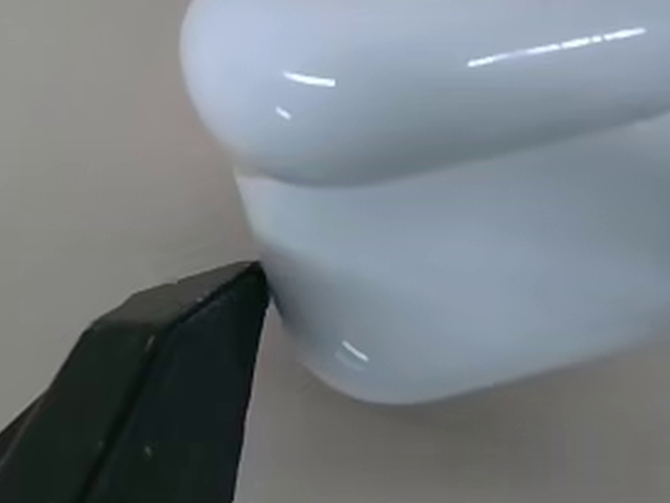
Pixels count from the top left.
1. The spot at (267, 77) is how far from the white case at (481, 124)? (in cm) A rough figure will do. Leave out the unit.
2
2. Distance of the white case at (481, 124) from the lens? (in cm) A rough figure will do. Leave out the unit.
8
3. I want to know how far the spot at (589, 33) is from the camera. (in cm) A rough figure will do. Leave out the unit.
8
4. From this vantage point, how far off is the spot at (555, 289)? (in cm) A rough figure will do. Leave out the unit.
9
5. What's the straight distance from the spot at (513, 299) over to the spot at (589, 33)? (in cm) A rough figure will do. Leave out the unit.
3
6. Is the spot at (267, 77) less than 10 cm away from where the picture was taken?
yes
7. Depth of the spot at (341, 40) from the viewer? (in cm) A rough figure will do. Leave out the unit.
8
